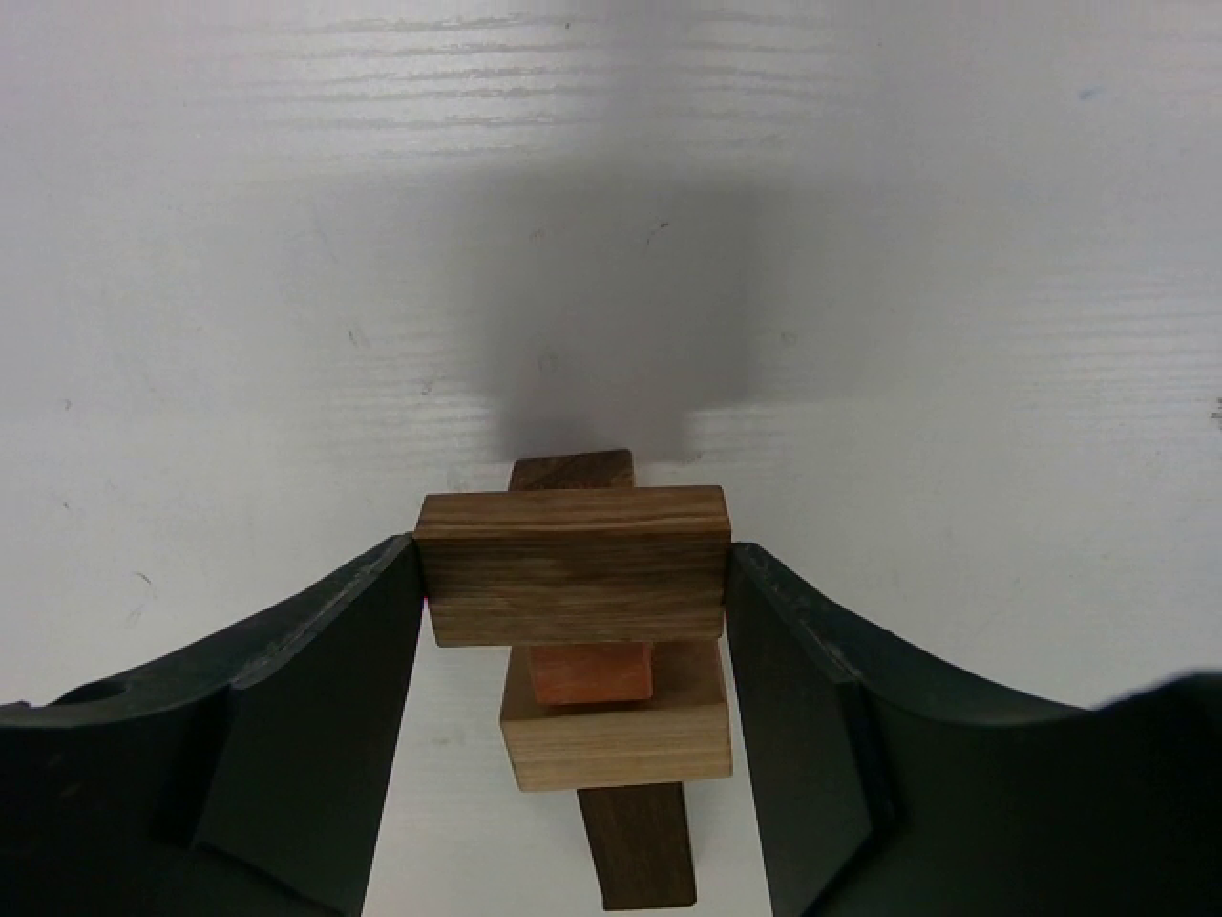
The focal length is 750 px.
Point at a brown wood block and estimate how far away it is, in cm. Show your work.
Pixel: (634, 822)
Edges: (592, 854), (689, 840)
Span in the image = sqrt((689 - 592)^2 + (854 - 840)^2) = 98 px
True span: about 2.9 cm
Distance = focal length * true span / span in the image = 750 * 2.9 / 98 = 22.2 cm
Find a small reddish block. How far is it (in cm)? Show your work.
Pixel: (579, 673)
Edges: (532, 676), (652, 670)
Span in the image = sqrt((652 - 532)^2 + (676 - 670)^2) = 120 px
True span: about 3.0 cm
Distance = focal length * true span / span in the image = 750 * 3.0 / 120 = 18.8 cm
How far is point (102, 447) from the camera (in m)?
0.187
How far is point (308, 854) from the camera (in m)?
0.092
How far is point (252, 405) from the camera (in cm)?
18.1
